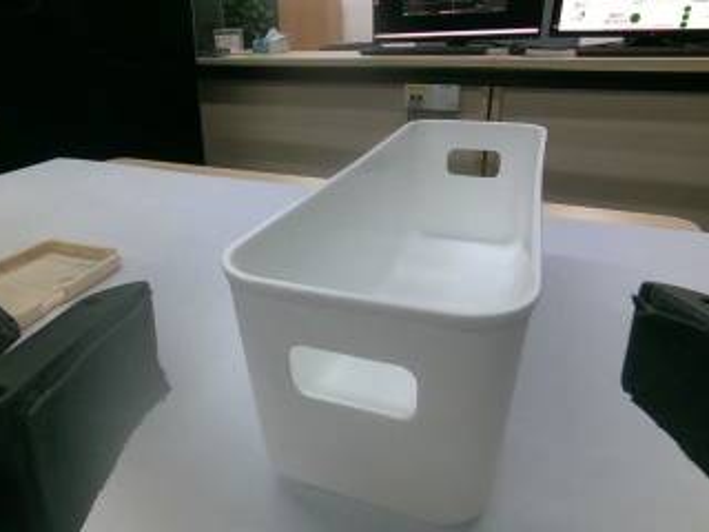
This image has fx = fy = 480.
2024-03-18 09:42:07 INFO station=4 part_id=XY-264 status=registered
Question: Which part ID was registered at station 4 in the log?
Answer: The part ID registered at station 4 was XY-264.

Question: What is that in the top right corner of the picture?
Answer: It is a computer monitor that is switched on.

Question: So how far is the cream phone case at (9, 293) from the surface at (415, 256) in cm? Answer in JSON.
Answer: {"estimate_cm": 29.3}

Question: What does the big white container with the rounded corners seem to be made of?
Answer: It seems to be made of plastic.

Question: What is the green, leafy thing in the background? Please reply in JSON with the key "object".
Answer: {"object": "plant"}

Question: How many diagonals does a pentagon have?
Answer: Five diagonals

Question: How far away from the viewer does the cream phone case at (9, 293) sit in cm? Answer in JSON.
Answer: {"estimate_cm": 33.0}

